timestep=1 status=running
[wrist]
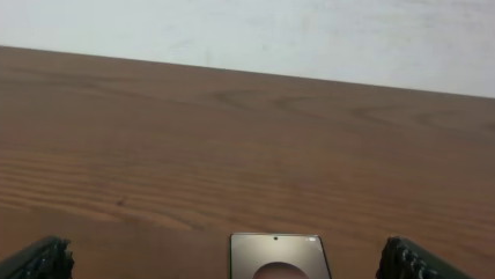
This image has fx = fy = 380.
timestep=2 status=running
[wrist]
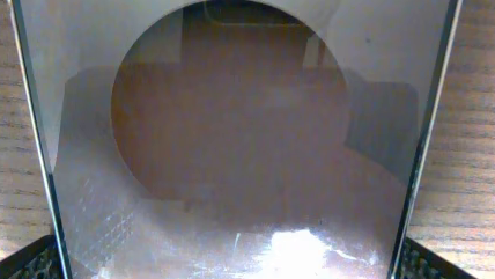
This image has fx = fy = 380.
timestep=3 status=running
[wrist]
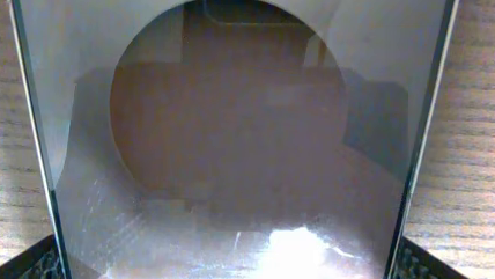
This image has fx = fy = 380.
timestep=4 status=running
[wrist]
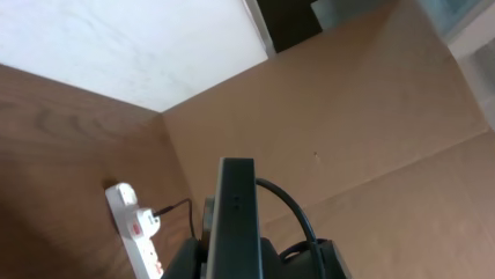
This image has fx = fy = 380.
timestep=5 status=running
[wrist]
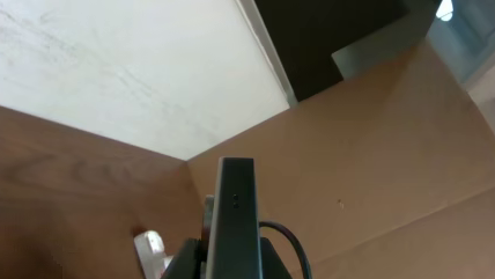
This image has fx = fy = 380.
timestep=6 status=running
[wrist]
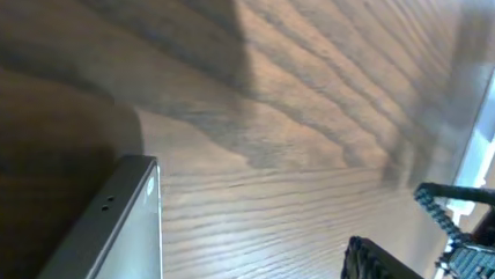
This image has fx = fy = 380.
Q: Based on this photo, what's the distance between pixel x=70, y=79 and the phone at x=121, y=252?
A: Approx. 38mm.
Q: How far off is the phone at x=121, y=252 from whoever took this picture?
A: Approx. 73mm.
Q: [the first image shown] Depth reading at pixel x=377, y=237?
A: Approx. 336mm.
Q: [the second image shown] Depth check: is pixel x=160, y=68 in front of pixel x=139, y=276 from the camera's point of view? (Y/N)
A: Y.
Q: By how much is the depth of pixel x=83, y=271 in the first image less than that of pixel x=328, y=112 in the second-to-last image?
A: 782mm.
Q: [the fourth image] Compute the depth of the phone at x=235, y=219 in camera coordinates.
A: Approx. 87mm.
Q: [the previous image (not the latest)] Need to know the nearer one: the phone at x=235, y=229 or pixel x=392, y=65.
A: The phone at x=235, y=229.
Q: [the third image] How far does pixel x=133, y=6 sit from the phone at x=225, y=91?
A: Approx. 25mm.
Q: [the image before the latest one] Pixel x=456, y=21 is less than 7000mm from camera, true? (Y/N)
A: Y.
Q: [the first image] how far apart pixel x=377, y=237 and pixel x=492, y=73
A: Approx. 457mm.
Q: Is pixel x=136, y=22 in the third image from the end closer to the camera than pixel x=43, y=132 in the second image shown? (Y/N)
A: N.
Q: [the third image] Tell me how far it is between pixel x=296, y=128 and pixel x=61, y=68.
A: Approx. 51mm.
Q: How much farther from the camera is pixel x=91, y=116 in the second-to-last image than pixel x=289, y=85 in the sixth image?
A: 518mm.
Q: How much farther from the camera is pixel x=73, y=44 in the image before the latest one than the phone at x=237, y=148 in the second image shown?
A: 396mm.
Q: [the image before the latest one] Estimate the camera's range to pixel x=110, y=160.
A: Approx. 738mm.
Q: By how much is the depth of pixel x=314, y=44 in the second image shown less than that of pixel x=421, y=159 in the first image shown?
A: 372mm.
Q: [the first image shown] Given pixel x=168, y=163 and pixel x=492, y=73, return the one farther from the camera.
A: Pixel x=492, y=73.
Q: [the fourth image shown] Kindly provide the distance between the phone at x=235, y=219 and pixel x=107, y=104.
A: Approx. 787mm.
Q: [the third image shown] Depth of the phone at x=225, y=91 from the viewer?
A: Approx. 78mm.
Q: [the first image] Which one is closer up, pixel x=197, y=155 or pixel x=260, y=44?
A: Pixel x=197, y=155.
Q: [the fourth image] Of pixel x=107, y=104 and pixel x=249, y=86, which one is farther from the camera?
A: Pixel x=249, y=86.
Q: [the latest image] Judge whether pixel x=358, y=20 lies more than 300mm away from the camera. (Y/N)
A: N.
